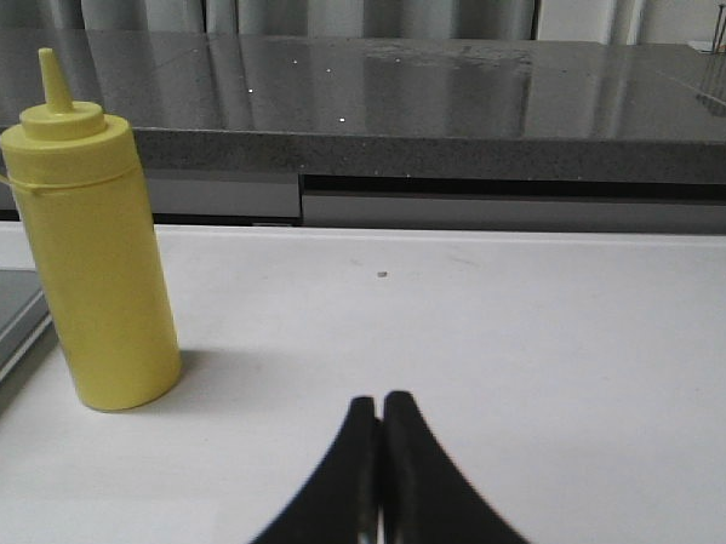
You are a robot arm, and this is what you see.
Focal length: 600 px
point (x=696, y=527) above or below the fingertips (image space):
below
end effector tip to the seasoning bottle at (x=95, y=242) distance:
0.243 m
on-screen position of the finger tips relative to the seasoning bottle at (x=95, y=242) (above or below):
below
